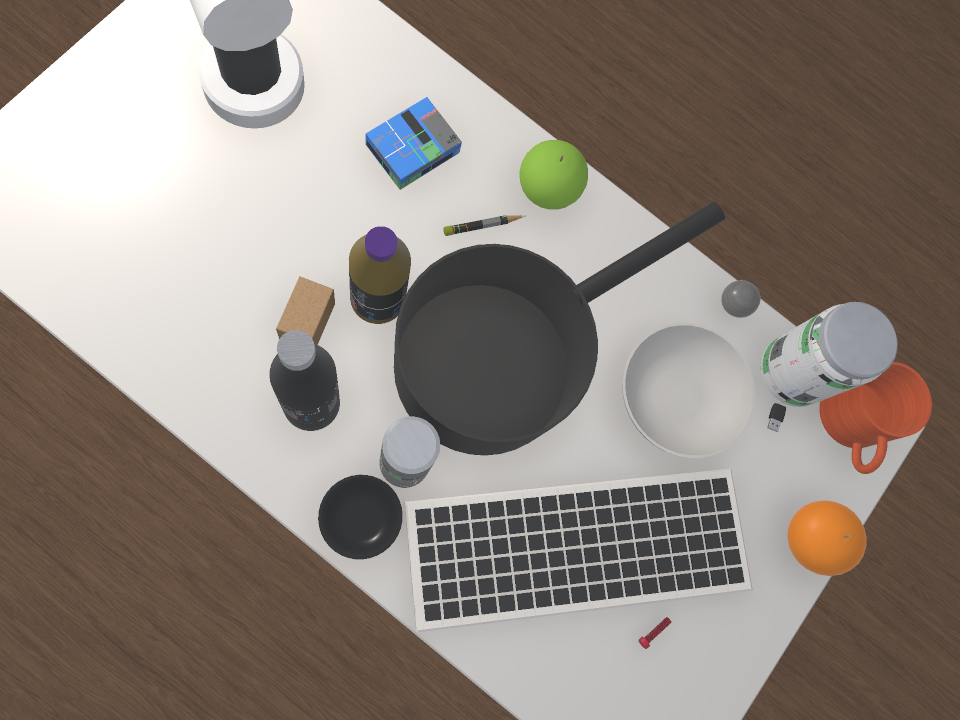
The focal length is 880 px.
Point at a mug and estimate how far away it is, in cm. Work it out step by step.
Position in the image: (886, 405)
Endpoints: (839, 442), (922, 378)
Size in the image = sqrt((922 - 839)^2 + (442 - 378)^2) = 105 px
Actual size: about 11.0 cm
Distance from the camera = focal length * actual size / size in the image = 880 * 11.0 / 105 = 92.2 cm
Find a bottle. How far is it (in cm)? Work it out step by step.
Position in the image: (378, 275)
Endpoints: (349, 275), (409, 275)
Size in the image = 409 - 349 = 60 px
Actual size: about 5.8 cm
Distance from the camera = focal length * actual size / size in the image = 880 * 5.8 / 60 = 85.1 cm
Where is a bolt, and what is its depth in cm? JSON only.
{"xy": [654, 633], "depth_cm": 91.2}
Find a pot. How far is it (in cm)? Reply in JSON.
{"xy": [508, 339], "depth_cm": 97.4}
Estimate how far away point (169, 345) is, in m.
0.927
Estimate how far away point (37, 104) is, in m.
0.972
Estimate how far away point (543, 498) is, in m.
0.923
